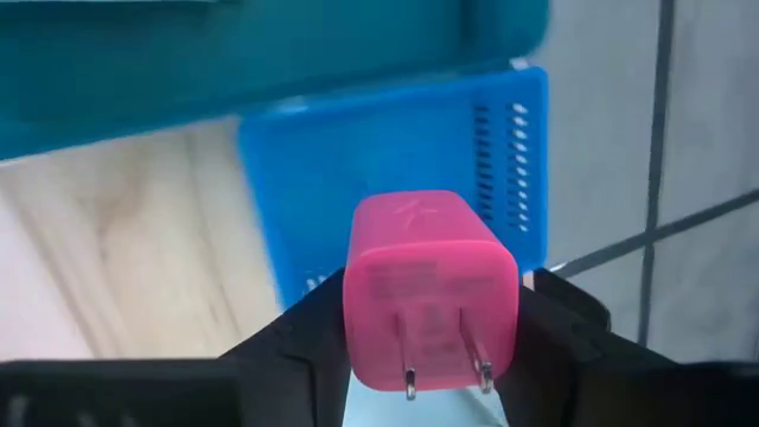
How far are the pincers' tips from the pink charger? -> 3.8 cm
